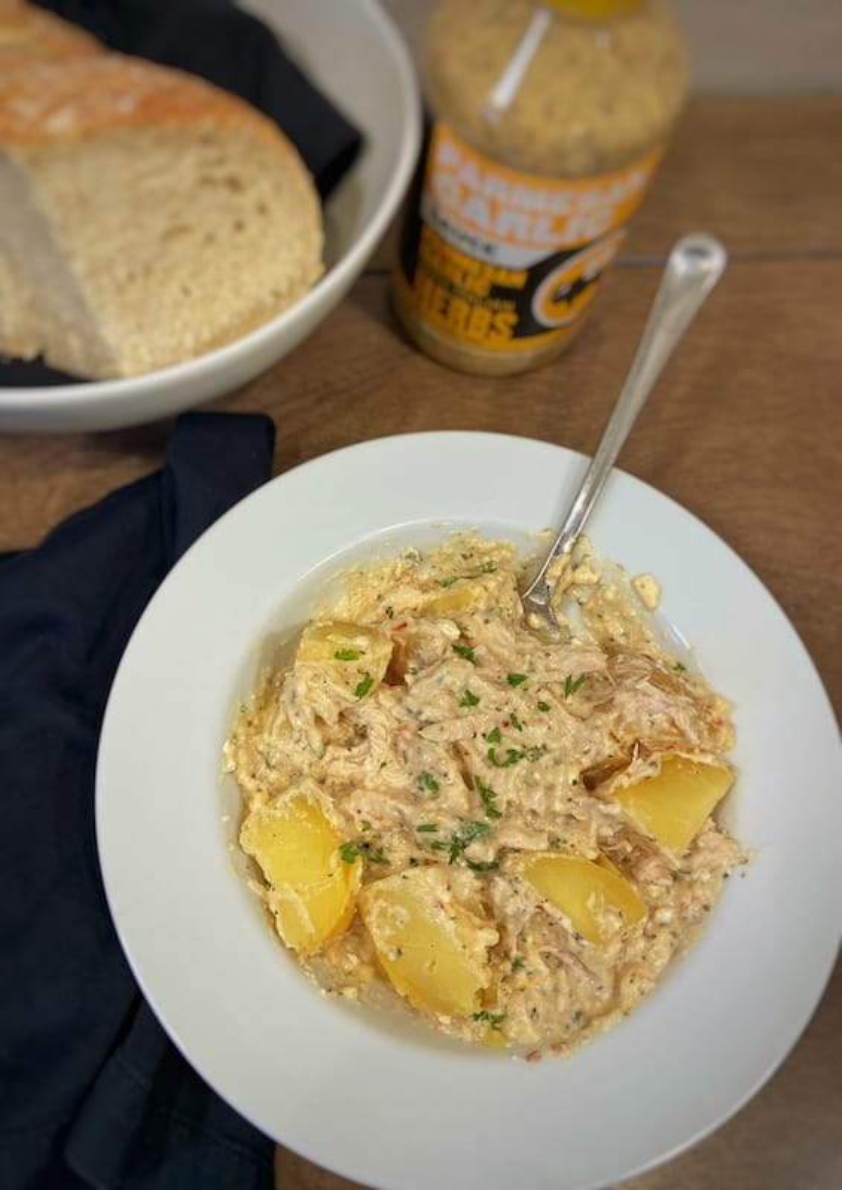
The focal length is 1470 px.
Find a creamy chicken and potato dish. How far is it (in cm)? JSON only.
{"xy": [484, 799], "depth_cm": 47.4}
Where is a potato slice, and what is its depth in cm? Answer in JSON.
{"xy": [302, 867], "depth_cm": 45.7}
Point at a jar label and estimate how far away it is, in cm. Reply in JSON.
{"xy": [511, 246], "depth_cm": 47.8}
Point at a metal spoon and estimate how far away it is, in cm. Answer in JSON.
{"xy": [634, 391], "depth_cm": 45.7}
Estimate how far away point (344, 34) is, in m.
0.507
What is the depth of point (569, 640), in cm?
51.2
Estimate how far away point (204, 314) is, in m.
0.481
